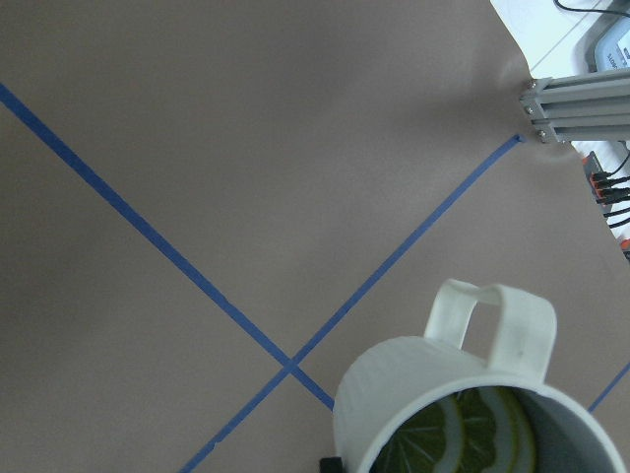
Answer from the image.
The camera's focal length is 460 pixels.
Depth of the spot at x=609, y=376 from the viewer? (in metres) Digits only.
0.642
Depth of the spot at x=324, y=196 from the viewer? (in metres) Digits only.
0.443
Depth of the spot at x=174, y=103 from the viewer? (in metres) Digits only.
0.382
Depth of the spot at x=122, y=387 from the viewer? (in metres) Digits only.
0.408
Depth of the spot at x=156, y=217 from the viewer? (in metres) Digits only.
0.393
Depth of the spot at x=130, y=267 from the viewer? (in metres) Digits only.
0.392
